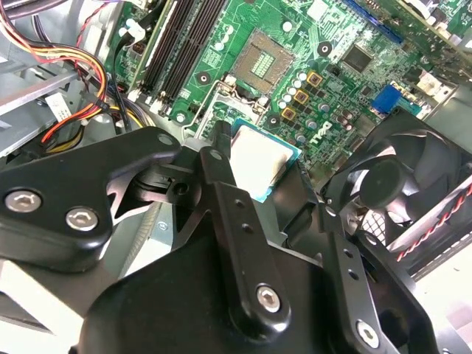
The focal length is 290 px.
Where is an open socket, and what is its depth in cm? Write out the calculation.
Location: (259, 63)
Edges: (250, 85), (275, 42)
Apparent size = √((275 − 250)² + (85 − 42)²) = 50 px
Physical size ≈ 4.0 cm
Depth = focal length × physical size / apparent size = 290 × 4.0 / 50 = 23.2 cm
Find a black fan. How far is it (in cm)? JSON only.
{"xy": [391, 184], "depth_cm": 18.8}
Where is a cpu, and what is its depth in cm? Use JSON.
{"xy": [259, 161], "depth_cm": 15.3}
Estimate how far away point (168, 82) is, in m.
0.257
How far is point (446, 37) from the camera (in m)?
0.176
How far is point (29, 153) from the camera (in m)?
0.228
